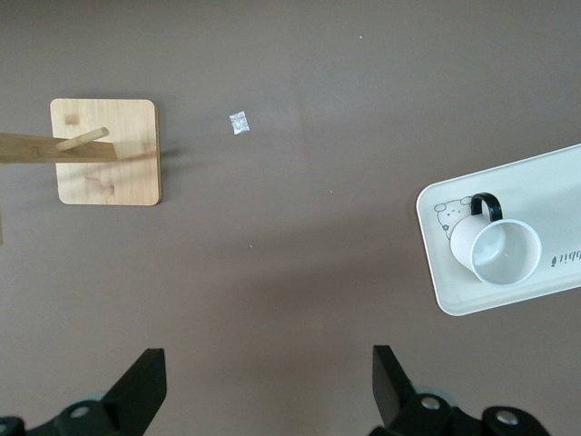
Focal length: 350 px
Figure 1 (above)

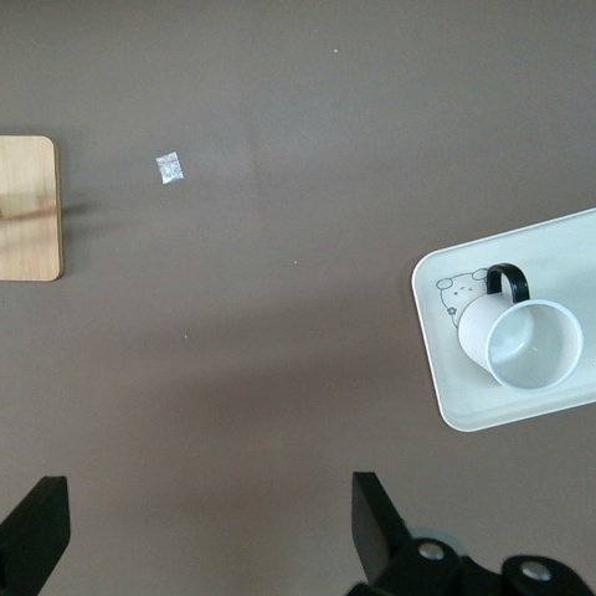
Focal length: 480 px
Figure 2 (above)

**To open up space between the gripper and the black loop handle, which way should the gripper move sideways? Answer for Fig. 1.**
Left.

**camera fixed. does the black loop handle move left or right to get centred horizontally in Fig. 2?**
Left.

